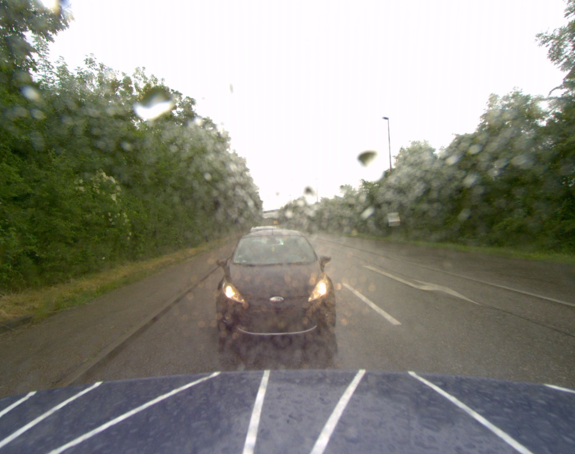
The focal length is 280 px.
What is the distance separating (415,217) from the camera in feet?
67.7

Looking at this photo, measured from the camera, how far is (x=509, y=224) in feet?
43.6

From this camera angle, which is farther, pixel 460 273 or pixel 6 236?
pixel 460 273

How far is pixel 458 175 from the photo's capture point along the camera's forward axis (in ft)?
53.4

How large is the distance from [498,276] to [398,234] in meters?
15.8

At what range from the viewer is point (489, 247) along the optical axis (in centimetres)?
1588

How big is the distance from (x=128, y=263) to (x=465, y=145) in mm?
21116

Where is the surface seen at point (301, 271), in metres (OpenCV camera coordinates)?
(0.20, 0.70, 4.46)

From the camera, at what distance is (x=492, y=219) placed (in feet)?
49.3

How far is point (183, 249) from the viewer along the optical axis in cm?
1634

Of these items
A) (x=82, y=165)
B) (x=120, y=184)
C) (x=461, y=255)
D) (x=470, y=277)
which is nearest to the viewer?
(x=470, y=277)

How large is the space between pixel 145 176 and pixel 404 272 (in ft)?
34.8

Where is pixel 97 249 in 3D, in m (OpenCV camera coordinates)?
(-5.91, 0.71, 8.28)

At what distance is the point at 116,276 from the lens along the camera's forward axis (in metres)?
8.48

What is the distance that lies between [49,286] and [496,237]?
1780 centimetres

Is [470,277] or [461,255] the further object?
[461,255]

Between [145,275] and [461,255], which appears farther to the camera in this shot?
[461,255]

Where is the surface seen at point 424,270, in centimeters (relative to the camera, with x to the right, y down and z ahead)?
(440, 143, 951)

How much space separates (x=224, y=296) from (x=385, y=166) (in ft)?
99.0

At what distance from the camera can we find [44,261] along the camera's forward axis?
6073mm

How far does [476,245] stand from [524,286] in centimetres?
859

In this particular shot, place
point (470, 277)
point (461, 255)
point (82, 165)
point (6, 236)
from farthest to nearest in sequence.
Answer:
point (461, 255) → point (82, 165) → point (470, 277) → point (6, 236)

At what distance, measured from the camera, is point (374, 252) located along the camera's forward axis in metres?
15.2
